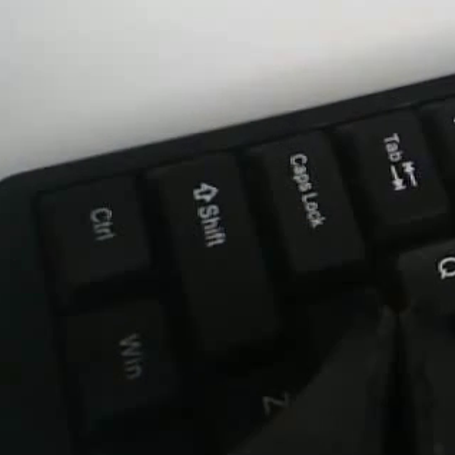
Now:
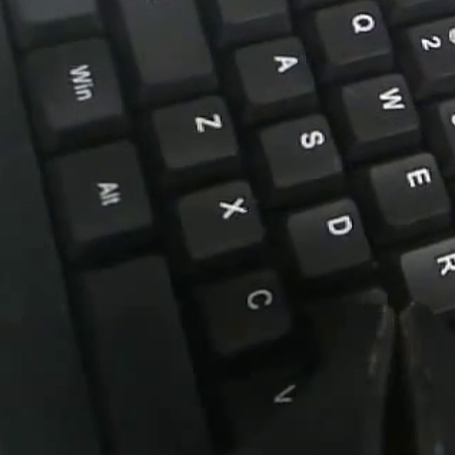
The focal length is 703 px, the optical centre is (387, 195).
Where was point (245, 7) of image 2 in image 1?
[318, 253]
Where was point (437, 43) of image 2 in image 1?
out of view
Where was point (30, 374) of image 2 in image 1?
out of view
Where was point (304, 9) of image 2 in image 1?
[382, 250]
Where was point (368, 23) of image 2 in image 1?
out of view
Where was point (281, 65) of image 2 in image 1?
hidden
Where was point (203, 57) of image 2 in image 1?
[271, 318]
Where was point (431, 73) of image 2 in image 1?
out of view
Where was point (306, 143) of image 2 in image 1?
hidden
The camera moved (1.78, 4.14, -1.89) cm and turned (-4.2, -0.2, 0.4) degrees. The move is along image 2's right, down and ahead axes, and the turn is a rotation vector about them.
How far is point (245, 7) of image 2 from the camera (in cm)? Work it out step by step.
Same point in image 1: (318, 253)
Lens distortion: small
With the camera's turn undone = (318, 253) rotated by (4.2, 0.2, -0.4) degrees = (321, 202)
Shift in y = 202 - 7 = 195 px
Pixels from centre = 202 - 195 = 7 px
Depth = (focal length * move down - pixels from centre * move ahead) / shift = (703 * 4.14 - 7 * (-1.89)) / 195 = (2910.42 - (-13.23)) / 195 = 2923.65 / 195 = 15.0 cm
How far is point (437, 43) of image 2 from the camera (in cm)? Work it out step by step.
Same point in image 1: out of view, so can't triangulate
Estimated depth ≈ 15.5 cm
